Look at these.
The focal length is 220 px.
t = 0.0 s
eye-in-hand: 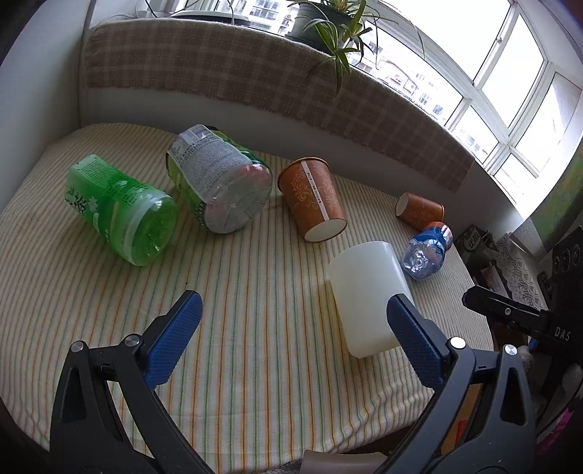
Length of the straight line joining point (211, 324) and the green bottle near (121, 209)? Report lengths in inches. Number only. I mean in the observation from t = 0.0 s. 4.4
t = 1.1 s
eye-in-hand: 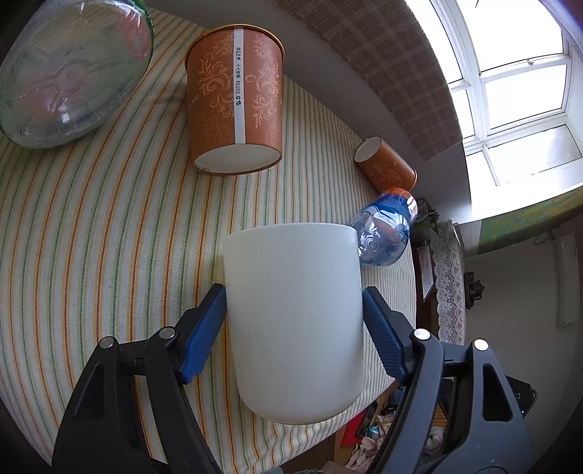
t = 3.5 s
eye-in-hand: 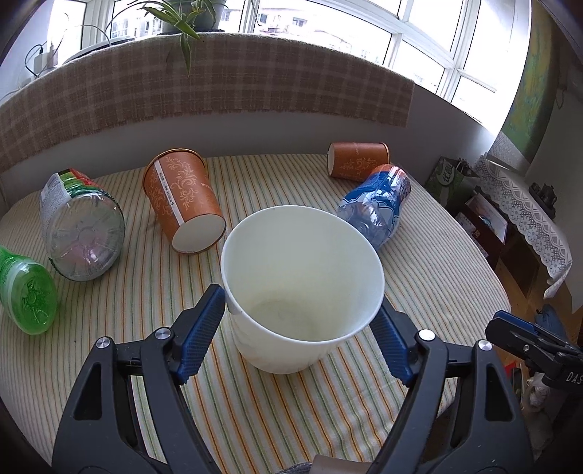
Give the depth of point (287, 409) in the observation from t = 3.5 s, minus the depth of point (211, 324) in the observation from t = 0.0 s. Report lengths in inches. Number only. -1.7
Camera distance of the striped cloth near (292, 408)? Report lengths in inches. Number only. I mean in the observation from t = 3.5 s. 4.7
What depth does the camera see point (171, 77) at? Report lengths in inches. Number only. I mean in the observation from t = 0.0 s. 10.5
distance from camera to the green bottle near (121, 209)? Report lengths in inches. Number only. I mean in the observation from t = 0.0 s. 5.0
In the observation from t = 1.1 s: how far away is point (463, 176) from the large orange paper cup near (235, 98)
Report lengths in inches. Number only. 28.7
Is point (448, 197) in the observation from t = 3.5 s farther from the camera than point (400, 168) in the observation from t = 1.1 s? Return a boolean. True
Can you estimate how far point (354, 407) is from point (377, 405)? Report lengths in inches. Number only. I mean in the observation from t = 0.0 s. 1.0
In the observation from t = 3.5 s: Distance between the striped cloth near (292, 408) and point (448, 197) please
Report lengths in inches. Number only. 30.1
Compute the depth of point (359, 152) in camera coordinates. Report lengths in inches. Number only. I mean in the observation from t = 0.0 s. 16.6
